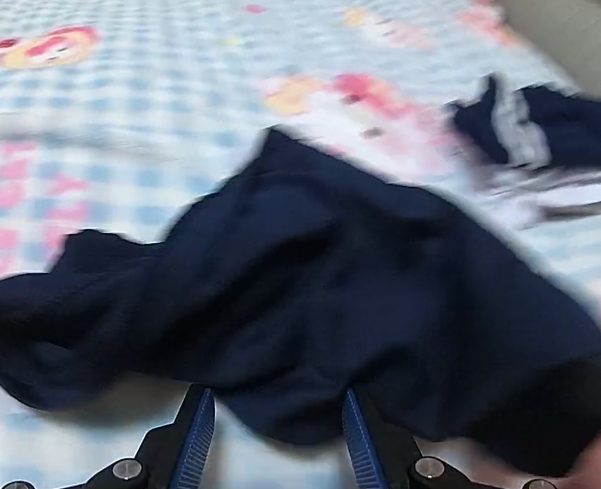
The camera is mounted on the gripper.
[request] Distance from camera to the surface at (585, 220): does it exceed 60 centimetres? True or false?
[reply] false
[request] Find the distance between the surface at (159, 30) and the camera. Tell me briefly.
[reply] Roughly 35.4 centimetres.
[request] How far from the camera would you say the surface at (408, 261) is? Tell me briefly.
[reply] Close to 14.3 centimetres.
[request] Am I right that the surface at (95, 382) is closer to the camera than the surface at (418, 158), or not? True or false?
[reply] true
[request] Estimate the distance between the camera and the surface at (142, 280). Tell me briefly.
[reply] Somewhere near 12.2 centimetres.
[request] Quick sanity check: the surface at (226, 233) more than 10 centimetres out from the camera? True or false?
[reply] true
